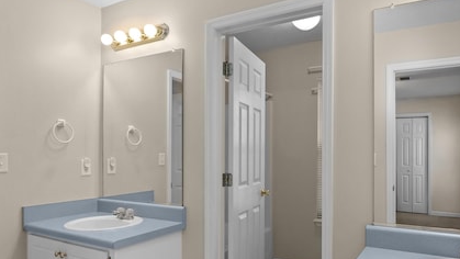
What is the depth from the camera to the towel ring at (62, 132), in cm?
236.3
